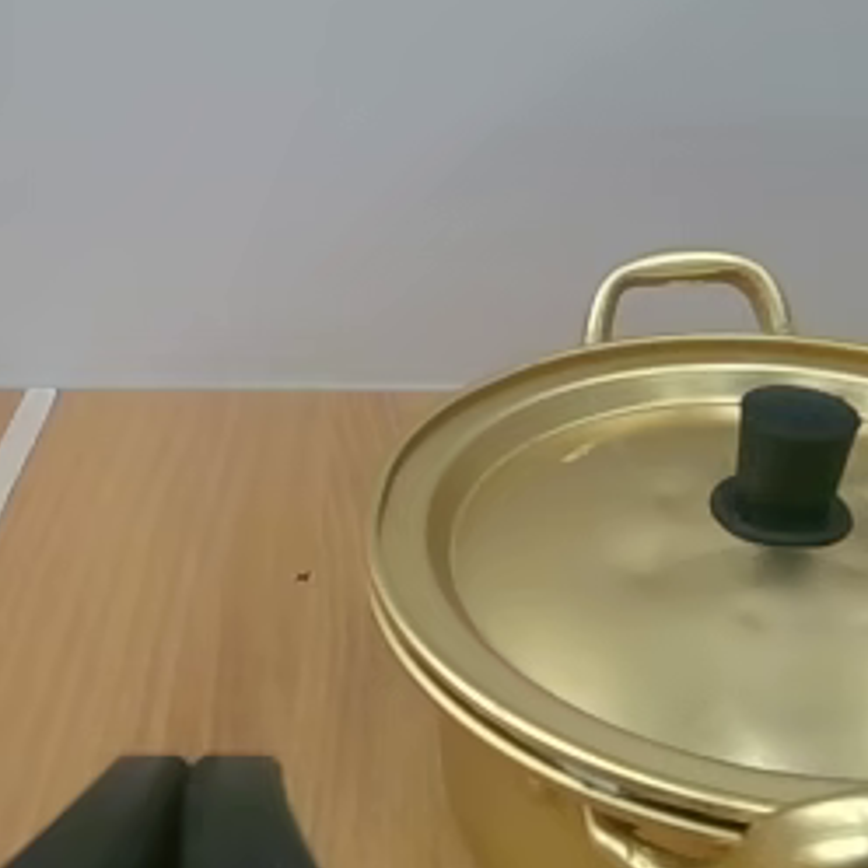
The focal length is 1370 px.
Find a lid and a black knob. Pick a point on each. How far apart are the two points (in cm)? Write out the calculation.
Lid: pixel (747, 579), depth: about 25.8 cm
Black knob: pixel (792, 442), depth: about 25.8 cm
Gap in the image plane: about 2.7 cm
Depth gap = 25.8 - 25.8 = 0.0 cm
Distance = sqrt(gap in the image plane^2 + depth gap^2) = sqrt(2.7^2 + 0.0^2) = 2.7 cm
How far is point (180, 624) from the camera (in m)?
0.375
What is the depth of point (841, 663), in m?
0.240
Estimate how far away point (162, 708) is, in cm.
34.4
